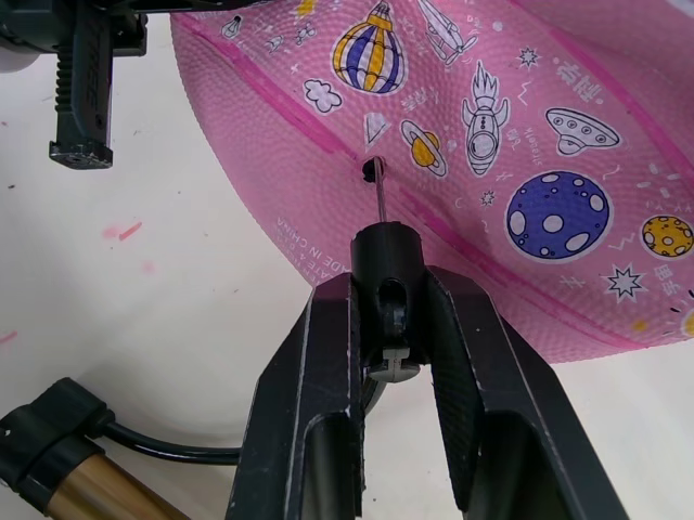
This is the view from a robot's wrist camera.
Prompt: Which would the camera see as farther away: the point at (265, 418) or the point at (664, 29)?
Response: The point at (664, 29).

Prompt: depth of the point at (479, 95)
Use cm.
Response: 11.7 centimeters.

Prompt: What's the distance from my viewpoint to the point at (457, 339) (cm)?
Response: 7.0 centimeters.

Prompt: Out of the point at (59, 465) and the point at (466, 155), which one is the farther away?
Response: The point at (59, 465).

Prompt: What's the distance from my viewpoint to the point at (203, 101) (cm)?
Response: 13.1 centimeters.

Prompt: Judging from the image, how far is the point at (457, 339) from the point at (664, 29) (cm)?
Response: 7.7 centimeters.

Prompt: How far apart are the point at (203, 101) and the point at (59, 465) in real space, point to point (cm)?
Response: 16.9 centimeters.

